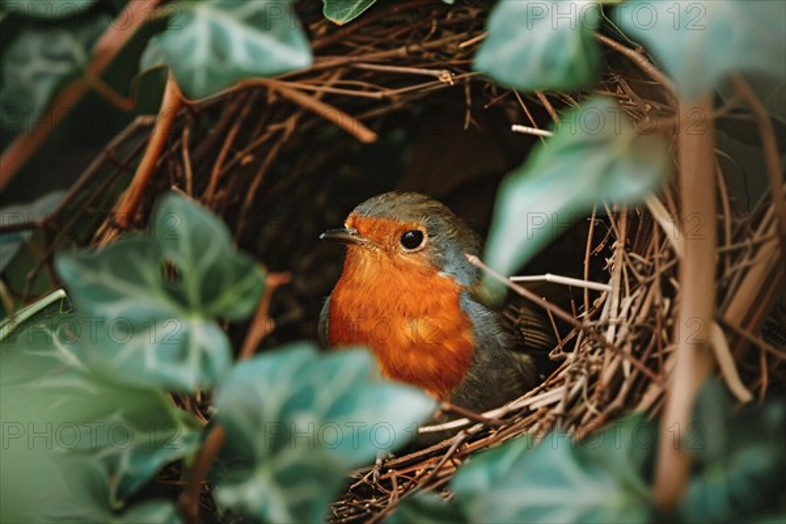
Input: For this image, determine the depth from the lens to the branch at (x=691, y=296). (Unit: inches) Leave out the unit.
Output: 12.6
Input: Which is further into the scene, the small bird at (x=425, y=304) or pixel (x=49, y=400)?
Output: small bird at (x=425, y=304)
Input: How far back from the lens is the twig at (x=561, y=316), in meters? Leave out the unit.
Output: 0.381
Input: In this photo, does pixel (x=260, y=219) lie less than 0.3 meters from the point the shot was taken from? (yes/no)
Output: No
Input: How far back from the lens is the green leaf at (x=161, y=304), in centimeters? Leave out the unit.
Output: 32.4
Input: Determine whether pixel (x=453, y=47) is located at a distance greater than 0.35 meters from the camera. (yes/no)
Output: Yes
